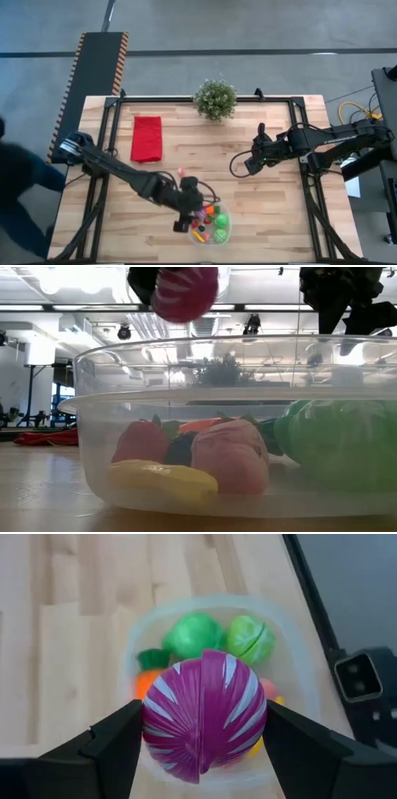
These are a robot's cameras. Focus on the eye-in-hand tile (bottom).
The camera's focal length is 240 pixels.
> Checking: how far is the purple-striped ball at pixel x=204, y=714 from my camera right now? Roughly is fine. Don't use digits.
ninety millimetres
